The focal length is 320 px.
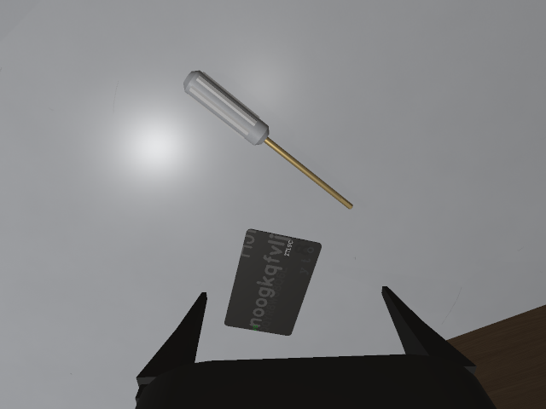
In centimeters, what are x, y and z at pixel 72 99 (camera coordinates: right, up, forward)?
(-11.4, 6.0, 18.3)

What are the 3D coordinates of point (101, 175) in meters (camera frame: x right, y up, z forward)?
(-0.107, 0.018, 0.200)

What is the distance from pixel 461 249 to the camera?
0.758 ft

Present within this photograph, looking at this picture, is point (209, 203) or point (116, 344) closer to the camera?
point (209, 203)

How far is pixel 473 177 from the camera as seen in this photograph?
0.690 ft

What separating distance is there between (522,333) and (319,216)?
4.390ft

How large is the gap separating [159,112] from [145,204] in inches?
2.37

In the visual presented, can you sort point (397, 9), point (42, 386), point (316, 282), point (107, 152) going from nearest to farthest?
point (397, 9), point (107, 152), point (316, 282), point (42, 386)

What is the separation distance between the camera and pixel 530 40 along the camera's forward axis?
18.0 cm

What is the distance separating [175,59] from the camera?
0.18 m

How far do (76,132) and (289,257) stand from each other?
15.6cm

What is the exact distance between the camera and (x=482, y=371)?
1208mm

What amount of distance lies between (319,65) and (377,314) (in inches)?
7.39

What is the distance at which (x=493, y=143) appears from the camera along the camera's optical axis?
20.2cm

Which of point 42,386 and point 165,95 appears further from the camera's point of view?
point 42,386

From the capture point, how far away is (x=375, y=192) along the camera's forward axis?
21.1 centimetres

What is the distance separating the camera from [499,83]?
0.19 m
